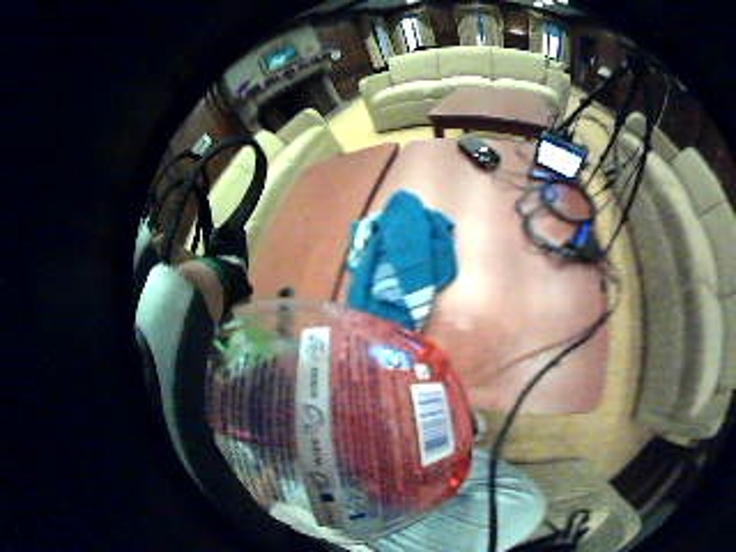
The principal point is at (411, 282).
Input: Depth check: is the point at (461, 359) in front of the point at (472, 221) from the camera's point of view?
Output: Yes.
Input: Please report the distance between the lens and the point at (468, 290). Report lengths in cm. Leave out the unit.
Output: 31.1
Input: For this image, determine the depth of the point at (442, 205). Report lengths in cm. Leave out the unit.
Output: 37.9
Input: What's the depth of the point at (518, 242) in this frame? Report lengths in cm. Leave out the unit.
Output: 29.9
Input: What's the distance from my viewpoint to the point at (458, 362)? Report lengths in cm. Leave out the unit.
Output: 28.3
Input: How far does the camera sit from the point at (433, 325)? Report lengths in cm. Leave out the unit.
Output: 31.0
